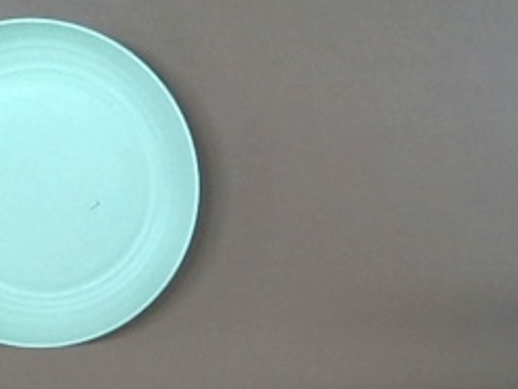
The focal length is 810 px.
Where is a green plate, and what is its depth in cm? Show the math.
Position in the image: (34, 173)
Opposite edges: (35, 19), (35, 346)
Size in the image = 346 - 19 = 327 px
Actual size: about 22.7 cm
Depth = focal length * actual size / size in the image = 810 * 22.7 / 327 = 56.2 cm
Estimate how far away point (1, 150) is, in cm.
56.7
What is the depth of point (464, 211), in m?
0.57
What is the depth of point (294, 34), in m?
0.56
